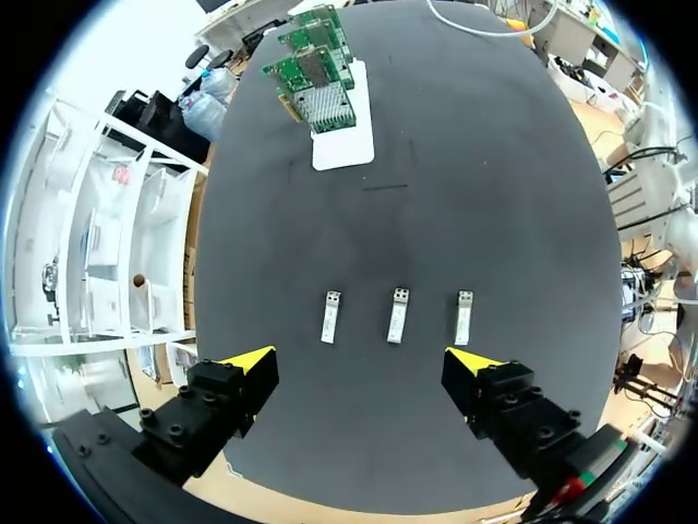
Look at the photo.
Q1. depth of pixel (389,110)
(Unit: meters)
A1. 0.265m

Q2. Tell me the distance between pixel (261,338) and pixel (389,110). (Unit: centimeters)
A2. 35.4cm

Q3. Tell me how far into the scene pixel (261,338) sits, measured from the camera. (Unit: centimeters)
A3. 26.9cm

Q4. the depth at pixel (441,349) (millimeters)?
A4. 223mm

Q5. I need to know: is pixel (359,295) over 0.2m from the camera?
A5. Yes

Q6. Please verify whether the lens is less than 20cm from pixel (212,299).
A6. No

